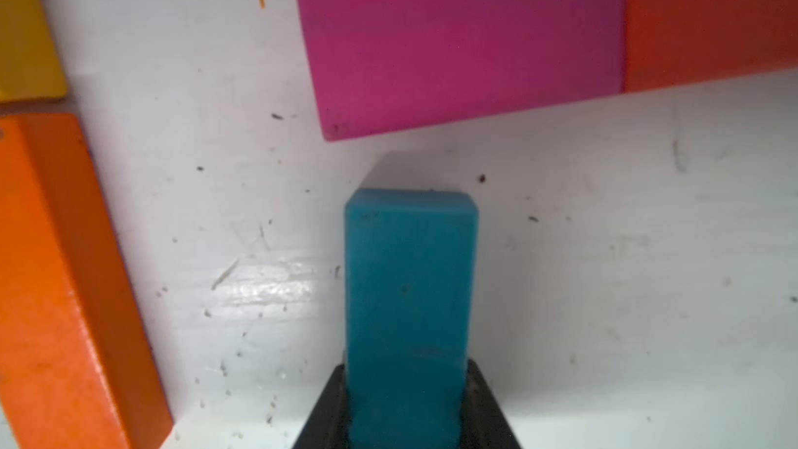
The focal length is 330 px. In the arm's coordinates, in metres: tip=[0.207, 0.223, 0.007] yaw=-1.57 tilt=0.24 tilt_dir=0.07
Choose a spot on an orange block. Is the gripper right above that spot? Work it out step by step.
Orange block: pixel (29, 280)
Spot straight below the gripper: (397, 379)
Error right in the image ≈ -0.081 m
Error up in the image ≈ 0.035 m
Image right, in the arm's axes = (cos(yaw), sin(yaw)) = (cos(-1.57), sin(-1.57)) = (0.001, -1.000)
Image up, in the arm's axes = (-sin(yaw), cos(yaw)) = (1.000, 0.001)
Move = error right × image right + error up × image up = -0.081 × (0.001, -1.000) + 0.035 × (1.000, 0.001) = (0.035, 0.081) m
Target = tip + move = (0.207, 0.223) + (0.035, 0.081) = (0.242, 0.304) m
Length of the move = √(0.035² + 0.081²) = 0.088 m
Lined up (within 0.02 m)? 0.088 ≥ 0.02, so no
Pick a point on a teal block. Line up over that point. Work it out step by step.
Teal block: pixel (410, 305)
Spot straight below the gripper: (397, 379)
Error right in the image ≈ 0.003 m
Error up in the image ≈ 0.032 m
Image right, in the arm's axes = (cos(yaw), sin(yaw)) = (cos(-1.57), sin(-1.57)) = (0.001, -1.000)
Image up, in the arm's axes = (-sin(yaw), cos(yaw)) = (1.000, 0.001)
Move = error right × image right + error up × image up = 0.003 × (0.001, -1.000) + 0.032 × (1.000, 0.001) = (0.032, -0.003) m
Target = tip + move = (0.207, 0.223) + (0.032, -0.003) = (0.239, 0.220) m
Length of the move = √(0.032² + (-0.003)²) = 0.032 m
Already lined up (within 0.02 m)? 0.032 ≥ 0.02, so no
